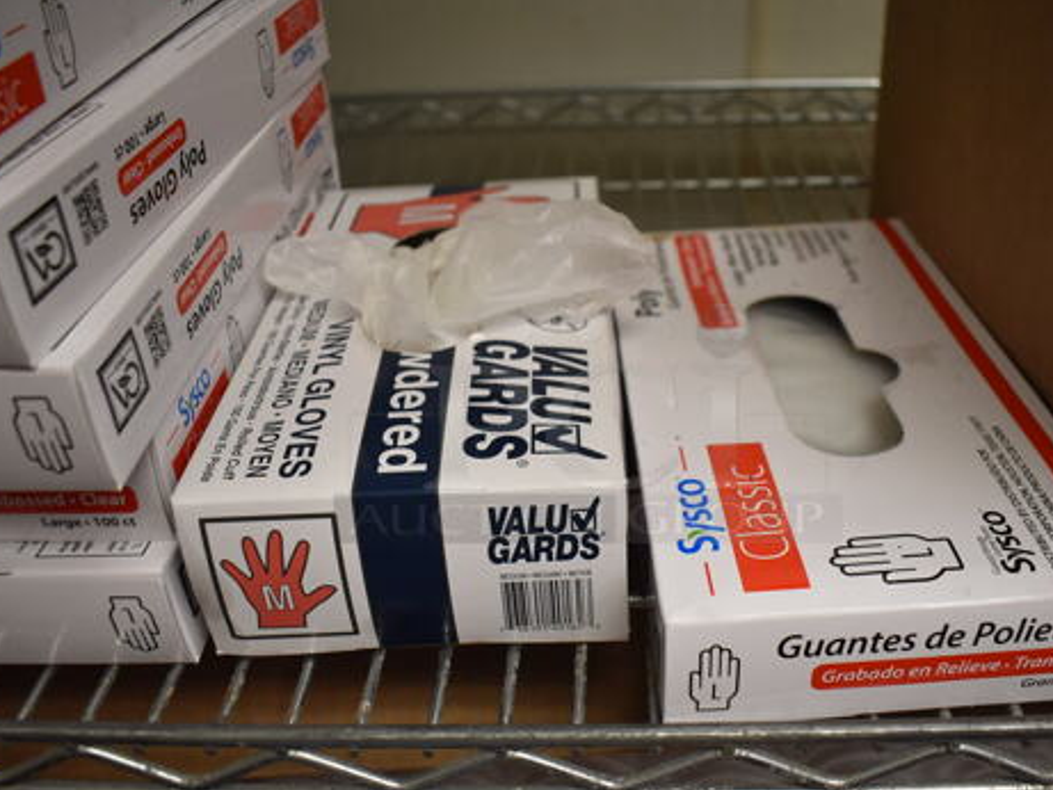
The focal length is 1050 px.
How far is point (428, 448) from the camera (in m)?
0.363
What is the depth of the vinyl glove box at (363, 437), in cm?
39.4
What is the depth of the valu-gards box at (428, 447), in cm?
39.4
